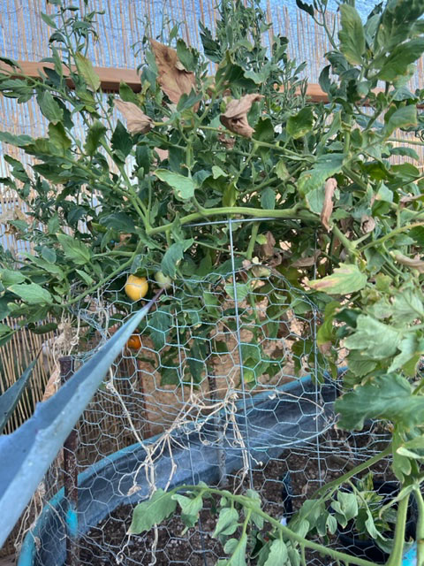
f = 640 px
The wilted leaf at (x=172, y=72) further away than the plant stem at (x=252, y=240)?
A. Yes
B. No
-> B
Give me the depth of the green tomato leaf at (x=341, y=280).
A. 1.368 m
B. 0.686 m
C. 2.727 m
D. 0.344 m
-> B
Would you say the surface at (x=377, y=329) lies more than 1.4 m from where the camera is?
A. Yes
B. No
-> B
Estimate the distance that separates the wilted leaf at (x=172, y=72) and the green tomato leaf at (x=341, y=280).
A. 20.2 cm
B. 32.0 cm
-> B
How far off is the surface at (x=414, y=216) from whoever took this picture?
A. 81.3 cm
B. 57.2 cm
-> A
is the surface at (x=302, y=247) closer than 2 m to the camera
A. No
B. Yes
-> B
